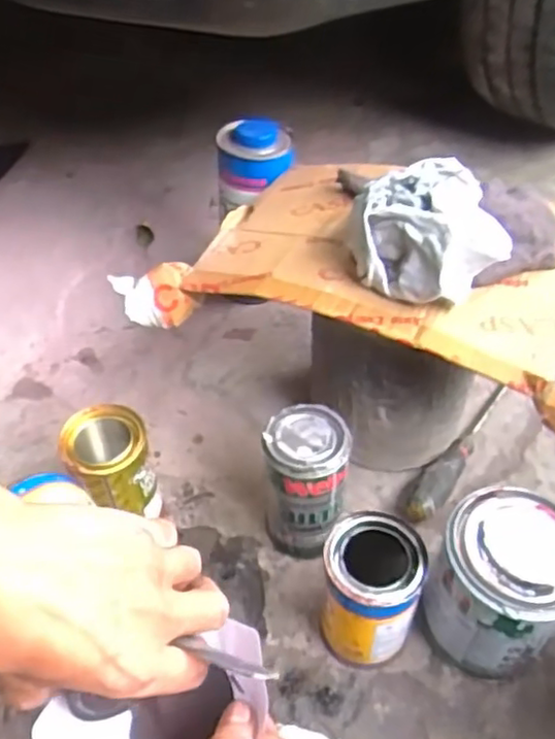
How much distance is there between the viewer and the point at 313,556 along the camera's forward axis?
2.109 ft

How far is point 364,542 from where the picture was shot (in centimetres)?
55.5

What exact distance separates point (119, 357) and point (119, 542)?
0.513 metres

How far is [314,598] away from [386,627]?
11.7 cm

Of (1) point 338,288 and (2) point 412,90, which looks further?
(2) point 412,90

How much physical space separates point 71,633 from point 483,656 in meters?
0.365

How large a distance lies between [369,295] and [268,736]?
0.332 metres

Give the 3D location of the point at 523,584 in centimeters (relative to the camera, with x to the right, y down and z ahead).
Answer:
(17.1, 15.0, 48.8)

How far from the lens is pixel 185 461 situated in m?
0.715

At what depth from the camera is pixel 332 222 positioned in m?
0.634

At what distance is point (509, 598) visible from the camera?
0.484 meters

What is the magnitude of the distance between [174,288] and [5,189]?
0.576 m

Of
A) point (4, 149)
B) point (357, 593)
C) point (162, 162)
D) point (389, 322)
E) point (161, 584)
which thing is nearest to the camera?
point (161, 584)

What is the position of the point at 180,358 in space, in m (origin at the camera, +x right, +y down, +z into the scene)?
(-0.115, -0.013, 0.818)

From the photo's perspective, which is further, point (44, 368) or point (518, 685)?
point (44, 368)

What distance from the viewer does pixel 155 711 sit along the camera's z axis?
57.3 cm

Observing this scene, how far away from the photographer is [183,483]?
698 mm

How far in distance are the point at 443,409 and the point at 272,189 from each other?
0.283 m

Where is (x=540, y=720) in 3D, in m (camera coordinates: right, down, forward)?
(0.206, 0.276, 0.552)

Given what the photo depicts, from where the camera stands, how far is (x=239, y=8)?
59.8 cm

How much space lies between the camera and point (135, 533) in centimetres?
34.1

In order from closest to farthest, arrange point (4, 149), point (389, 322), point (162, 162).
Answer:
point (389, 322) < point (4, 149) < point (162, 162)

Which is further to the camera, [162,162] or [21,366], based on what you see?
[162,162]
